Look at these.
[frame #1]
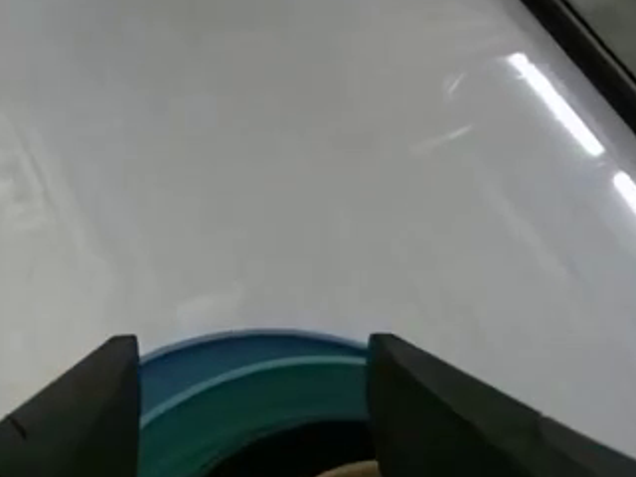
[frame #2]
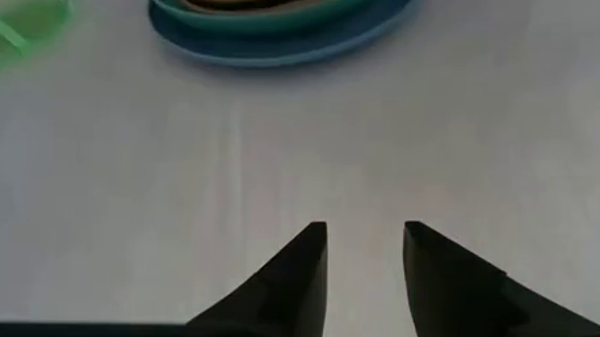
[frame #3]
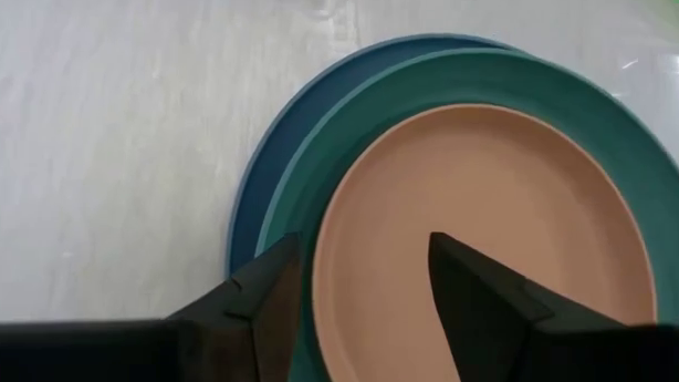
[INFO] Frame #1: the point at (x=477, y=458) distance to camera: 0.075 m
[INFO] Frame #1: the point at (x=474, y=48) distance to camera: 0.475 m
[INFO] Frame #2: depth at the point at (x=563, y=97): 0.273 m
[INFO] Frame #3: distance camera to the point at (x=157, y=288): 0.173 m
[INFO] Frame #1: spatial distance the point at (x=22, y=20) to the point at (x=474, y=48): 0.301 m
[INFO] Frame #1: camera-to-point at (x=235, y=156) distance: 0.342 m
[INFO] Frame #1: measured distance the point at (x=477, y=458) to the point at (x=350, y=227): 0.273 m
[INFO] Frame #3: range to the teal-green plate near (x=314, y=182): 0.167 m
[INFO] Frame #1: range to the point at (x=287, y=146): 0.360 m
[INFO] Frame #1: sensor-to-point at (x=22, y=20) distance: 0.332 m
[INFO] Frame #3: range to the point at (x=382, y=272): 0.181 m
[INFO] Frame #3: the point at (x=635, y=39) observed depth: 0.276 m
